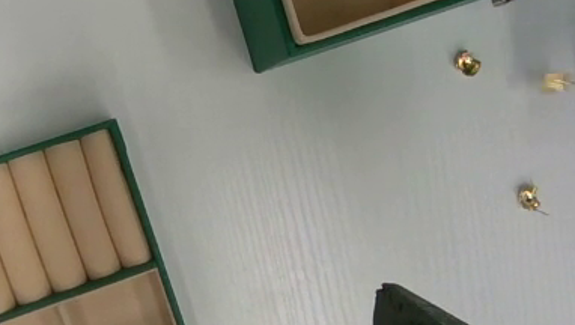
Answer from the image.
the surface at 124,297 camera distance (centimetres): 29
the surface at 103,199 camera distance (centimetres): 28
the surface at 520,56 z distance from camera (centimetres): 36
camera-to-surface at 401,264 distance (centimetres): 34
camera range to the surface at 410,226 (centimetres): 34
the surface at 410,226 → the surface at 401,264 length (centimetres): 2
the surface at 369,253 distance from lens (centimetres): 34
